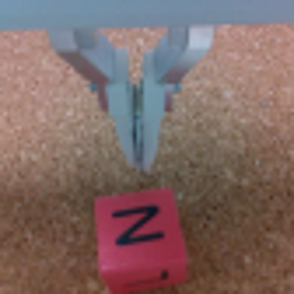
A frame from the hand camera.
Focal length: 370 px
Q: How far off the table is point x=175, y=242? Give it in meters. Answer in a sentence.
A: Its height is 0.033 meters.
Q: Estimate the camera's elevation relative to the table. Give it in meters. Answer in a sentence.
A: It's 0.179 meters up.
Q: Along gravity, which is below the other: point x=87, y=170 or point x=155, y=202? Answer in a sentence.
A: Point x=87, y=170 is lower.
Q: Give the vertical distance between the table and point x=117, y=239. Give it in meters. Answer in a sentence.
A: Its height is 0.034 meters.
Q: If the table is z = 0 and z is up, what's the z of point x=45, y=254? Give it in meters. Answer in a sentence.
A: Its height is 0.000 meters.
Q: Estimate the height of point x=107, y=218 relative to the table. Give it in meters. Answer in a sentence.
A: It's 0.034 meters up.
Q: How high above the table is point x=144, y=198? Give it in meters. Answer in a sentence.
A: Its height is 0.034 meters.
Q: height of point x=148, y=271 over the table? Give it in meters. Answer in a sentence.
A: Its height is 0.026 meters.
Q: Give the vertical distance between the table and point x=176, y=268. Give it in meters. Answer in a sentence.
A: It's 0.025 meters up.
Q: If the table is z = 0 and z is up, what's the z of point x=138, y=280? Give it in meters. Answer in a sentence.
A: Its height is 0.017 meters.
